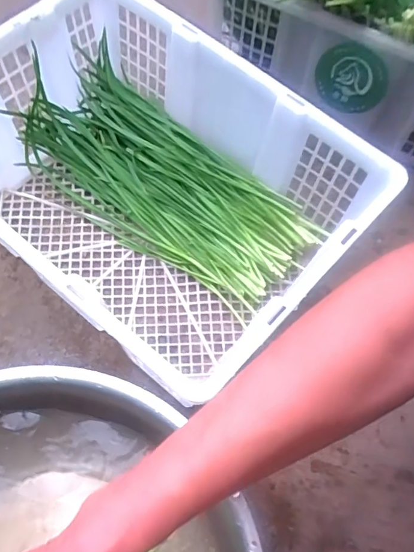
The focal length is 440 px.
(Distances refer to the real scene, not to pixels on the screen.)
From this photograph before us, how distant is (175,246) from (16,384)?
0.900ft

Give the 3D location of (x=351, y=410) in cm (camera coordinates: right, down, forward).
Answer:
(7.7, 7.3, 22.6)

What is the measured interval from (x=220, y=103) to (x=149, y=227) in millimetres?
178

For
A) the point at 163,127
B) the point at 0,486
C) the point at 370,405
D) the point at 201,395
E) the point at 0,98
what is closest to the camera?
the point at 370,405

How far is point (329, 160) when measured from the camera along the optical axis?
0.55 meters

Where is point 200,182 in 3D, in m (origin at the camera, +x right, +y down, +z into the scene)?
(-0.010, -0.120, 0.624)

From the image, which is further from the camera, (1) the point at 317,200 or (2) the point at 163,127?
(2) the point at 163,127

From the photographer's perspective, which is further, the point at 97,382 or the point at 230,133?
the point at 230,133

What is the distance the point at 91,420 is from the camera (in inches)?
17.57

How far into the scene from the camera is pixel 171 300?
583 millimetres

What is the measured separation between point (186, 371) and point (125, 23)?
0.46 metres

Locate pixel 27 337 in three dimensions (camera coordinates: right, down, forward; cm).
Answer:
(-22.7, 8.0, 53.6)

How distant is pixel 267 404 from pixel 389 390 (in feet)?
0.22

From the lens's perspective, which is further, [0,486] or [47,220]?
[47,220]

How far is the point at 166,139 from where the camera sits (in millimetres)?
648

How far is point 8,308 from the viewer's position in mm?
556

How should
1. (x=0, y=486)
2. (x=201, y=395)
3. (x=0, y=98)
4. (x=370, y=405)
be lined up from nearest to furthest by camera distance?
(x=370, y=405) < (x=201, y=395) < (x=0, y=486) < (x=0, y=98)

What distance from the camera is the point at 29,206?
0.63m

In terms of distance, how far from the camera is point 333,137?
522 mm

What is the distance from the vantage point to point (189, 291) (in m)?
0.59

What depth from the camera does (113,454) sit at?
0.44 m

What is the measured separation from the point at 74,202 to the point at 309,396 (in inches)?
19.99

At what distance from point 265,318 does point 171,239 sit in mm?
228
